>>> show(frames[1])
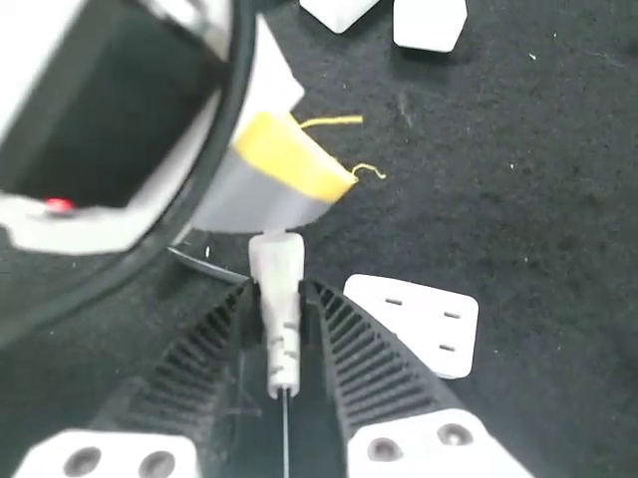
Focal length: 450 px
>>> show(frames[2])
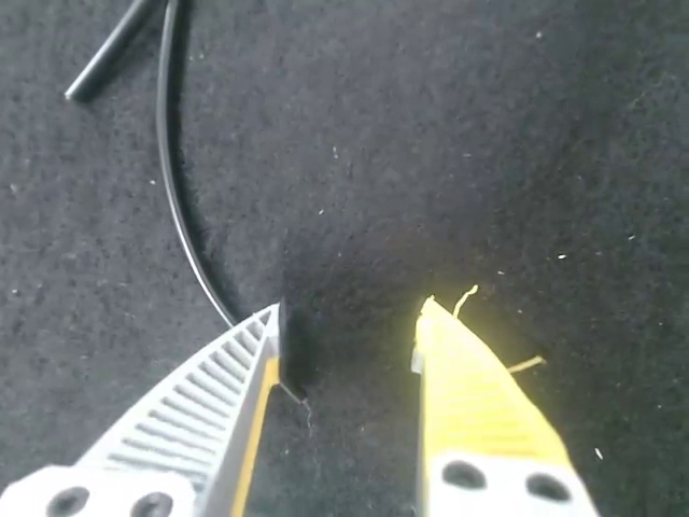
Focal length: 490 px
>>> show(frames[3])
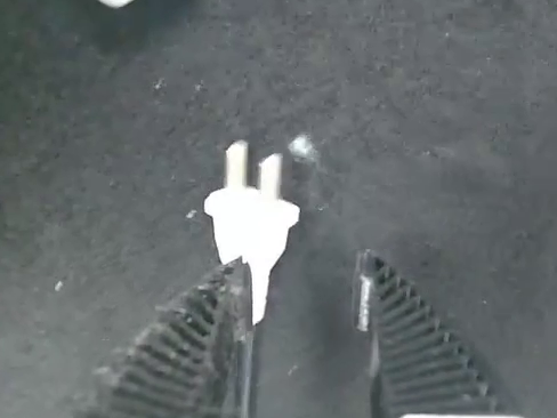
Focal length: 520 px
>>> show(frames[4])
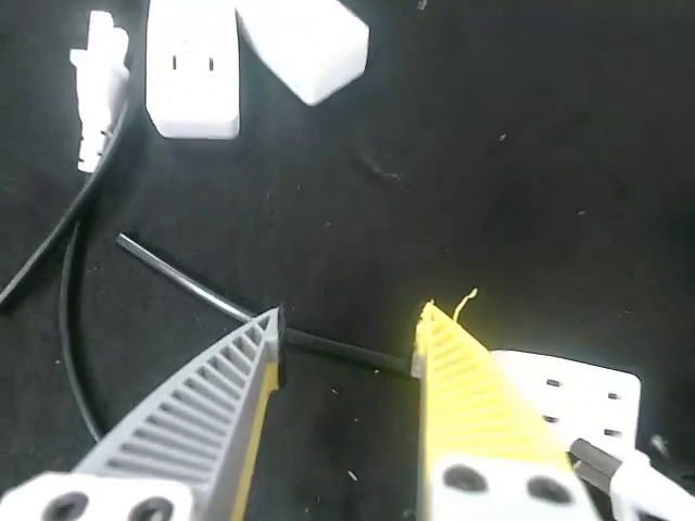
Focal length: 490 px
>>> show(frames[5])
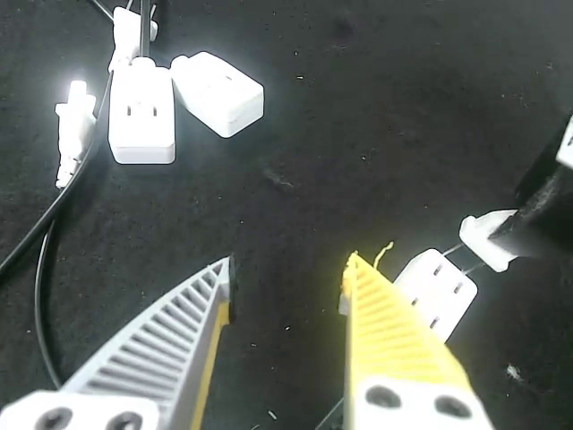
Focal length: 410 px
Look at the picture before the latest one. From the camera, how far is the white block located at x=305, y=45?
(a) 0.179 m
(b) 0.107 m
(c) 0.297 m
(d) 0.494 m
a
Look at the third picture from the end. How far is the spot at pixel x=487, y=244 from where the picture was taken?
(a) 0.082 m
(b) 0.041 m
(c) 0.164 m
c
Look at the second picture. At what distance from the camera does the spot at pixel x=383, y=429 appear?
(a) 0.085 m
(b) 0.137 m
b
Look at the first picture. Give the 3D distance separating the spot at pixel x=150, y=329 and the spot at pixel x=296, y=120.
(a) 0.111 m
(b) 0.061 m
a
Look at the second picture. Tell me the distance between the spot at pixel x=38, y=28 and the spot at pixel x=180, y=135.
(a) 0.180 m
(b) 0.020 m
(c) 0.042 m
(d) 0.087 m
c
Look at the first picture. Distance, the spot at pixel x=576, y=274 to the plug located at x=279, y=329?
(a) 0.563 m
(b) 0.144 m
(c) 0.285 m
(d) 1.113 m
b
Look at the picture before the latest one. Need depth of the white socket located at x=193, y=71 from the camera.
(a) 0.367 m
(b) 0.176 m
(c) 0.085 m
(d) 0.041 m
b
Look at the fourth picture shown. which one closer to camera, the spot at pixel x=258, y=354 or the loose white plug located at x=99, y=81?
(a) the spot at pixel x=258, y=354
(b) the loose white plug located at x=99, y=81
a
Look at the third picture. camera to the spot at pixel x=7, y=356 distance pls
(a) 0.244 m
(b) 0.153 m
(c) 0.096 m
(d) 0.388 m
b
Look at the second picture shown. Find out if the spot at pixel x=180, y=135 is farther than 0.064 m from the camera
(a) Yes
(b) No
a
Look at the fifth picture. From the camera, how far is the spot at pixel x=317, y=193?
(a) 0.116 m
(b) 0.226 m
b
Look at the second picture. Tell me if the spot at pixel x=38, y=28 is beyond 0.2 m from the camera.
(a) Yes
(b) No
b
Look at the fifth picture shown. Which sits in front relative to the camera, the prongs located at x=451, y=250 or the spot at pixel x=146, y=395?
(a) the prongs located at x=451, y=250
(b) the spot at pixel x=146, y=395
b
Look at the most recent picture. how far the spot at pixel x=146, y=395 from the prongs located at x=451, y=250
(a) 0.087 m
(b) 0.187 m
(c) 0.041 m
b
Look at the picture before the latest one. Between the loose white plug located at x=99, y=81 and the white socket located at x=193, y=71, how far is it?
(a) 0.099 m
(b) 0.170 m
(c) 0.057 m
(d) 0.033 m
d
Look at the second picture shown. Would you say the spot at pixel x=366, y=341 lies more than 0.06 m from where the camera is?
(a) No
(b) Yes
b
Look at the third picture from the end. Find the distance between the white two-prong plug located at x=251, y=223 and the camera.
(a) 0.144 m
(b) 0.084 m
a
